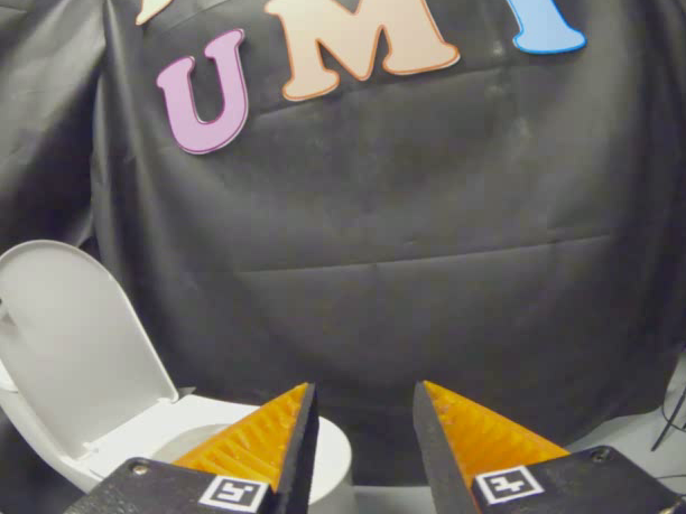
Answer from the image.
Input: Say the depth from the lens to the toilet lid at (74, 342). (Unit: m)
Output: 0.531 metres
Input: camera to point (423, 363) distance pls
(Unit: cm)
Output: 66.7 centimetres
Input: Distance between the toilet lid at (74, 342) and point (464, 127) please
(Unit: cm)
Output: 86.2 centimetres
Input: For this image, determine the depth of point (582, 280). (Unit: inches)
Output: 21.3 inches
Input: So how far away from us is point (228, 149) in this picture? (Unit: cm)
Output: 71.9 centimetres
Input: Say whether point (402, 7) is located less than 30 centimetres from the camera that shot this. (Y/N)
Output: N
